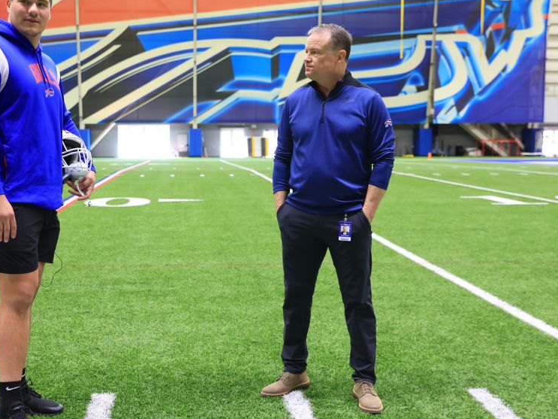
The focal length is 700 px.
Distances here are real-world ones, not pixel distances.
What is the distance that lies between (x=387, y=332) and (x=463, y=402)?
1.26 meters

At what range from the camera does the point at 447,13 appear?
45216 millimetres

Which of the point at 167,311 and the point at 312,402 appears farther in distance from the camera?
the point at 167,311

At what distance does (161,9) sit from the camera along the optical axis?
4325 cm

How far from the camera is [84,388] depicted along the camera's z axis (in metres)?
3.42

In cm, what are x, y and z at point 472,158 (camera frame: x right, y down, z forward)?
(1139, -302, 4181)

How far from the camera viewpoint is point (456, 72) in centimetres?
4561

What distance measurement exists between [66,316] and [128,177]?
638 inches

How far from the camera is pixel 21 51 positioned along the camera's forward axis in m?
2.85

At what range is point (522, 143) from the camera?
4916 cm

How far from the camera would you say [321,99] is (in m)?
3.42

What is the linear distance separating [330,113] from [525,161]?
3439cm

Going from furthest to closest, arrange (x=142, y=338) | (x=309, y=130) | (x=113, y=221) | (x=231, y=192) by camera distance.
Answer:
(x=231, y=192), (x=113, y=221), (x=142, y=338), (x=309, y=130)

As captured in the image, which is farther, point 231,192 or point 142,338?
point 231,192

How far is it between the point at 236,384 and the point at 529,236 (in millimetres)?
6261

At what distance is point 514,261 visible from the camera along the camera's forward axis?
7.18m

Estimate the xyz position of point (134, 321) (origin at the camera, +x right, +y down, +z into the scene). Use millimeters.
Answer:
(-984, 763, 4716)

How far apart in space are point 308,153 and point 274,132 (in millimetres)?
45062

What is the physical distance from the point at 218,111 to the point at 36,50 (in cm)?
4220

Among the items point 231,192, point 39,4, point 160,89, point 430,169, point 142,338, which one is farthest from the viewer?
point 160,89

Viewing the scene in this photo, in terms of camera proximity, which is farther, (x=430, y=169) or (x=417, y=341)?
(x=430, y=169)

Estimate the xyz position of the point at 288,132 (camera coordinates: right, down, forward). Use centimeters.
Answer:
(4, -39, 358)

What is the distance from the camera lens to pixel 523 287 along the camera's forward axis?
19.6 ft
